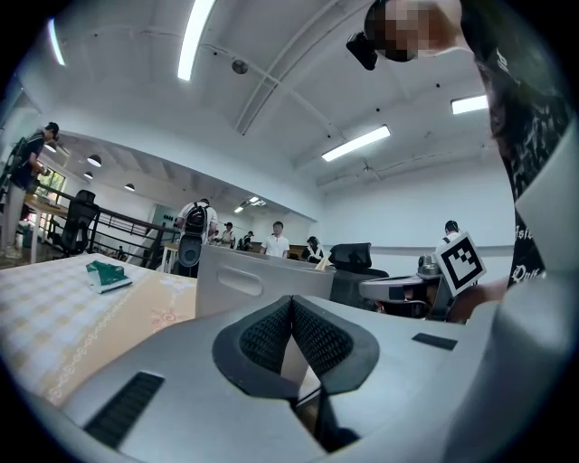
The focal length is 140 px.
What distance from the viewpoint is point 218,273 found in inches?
8.54

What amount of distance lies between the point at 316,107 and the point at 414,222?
3.096 m

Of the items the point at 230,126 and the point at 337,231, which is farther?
the point at 337,231

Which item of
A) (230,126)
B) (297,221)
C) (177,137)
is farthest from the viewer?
(297,221)

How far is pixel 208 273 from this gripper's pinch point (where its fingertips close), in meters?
0.197

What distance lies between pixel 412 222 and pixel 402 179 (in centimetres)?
112.6

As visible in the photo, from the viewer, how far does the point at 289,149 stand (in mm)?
3423

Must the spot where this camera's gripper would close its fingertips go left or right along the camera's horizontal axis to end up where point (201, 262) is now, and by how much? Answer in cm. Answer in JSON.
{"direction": "left", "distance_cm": 18.0}

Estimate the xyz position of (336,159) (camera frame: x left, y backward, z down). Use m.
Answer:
(-1.252, -3.249, -1.867)

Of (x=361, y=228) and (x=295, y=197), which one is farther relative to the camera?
(x=295, y=197)

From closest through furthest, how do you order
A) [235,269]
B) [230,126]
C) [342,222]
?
[235,269], [230,126], [342,222]

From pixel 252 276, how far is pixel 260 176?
3450mm

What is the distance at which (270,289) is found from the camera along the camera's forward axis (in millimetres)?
182

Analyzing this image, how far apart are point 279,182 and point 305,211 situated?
1.162m

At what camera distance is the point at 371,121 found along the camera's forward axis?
200.9 cm

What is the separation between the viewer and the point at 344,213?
149.83 inches

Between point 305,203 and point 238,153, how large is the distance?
7.607 ft

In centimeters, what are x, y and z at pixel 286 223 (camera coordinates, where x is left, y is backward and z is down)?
(11.8, -572.1, -29.2)

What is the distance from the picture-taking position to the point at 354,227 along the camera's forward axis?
11.394 ft

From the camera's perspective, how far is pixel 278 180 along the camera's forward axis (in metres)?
3.566

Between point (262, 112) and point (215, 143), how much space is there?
1254 mm

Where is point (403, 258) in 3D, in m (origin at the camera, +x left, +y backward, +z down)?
(-2.468, -2.446, 0.596)

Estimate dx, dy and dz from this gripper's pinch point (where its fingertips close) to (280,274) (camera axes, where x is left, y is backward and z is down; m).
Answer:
(0.019, -0.071, 0.006)

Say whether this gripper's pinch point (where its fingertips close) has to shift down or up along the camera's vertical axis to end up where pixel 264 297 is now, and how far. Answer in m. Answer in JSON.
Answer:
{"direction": "down", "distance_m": 0.041}

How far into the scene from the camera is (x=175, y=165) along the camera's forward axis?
7.292ft

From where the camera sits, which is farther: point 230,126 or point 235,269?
point 230,126

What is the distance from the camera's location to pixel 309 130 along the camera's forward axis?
8.858ft
